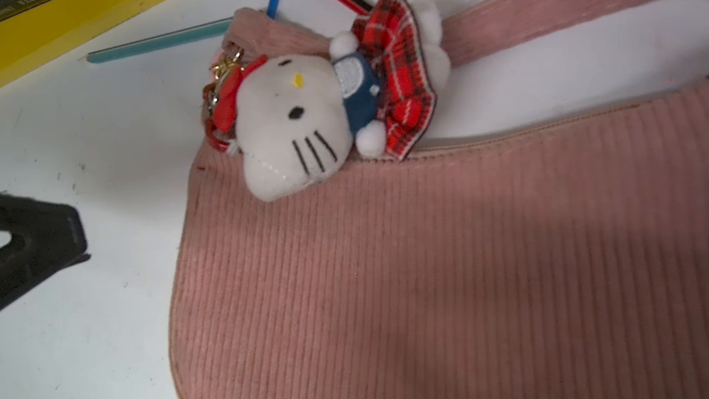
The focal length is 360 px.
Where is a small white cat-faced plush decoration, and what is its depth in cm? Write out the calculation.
Pixel: (311, 106)
Edges: (242, 154), (442, 50)
Size in the image = sqrt((442 - 242)**2 + (154 - 50)**2) = 225 px
True size ~ 8.4 cm
Distance = focal length * true size / size in the image = 360 * 8.4 / 225 = 13.4 cm
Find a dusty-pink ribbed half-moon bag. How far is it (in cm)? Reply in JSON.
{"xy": [581, 284], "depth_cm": 12.0}
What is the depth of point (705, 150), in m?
0.109
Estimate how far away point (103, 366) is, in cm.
22.1
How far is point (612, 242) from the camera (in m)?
0.118
